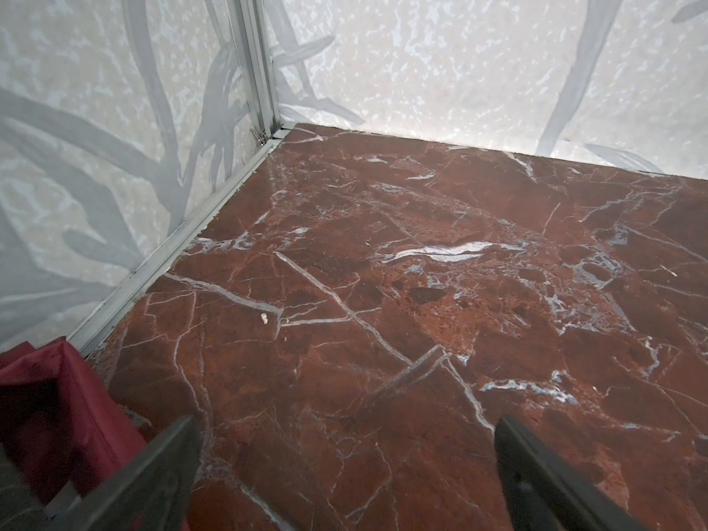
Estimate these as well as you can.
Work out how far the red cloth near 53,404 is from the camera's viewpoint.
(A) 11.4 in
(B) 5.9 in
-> (B)
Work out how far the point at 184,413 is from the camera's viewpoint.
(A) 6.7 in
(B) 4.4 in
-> (A)
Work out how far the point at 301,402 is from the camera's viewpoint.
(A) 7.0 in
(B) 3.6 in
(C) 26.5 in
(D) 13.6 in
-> (A)
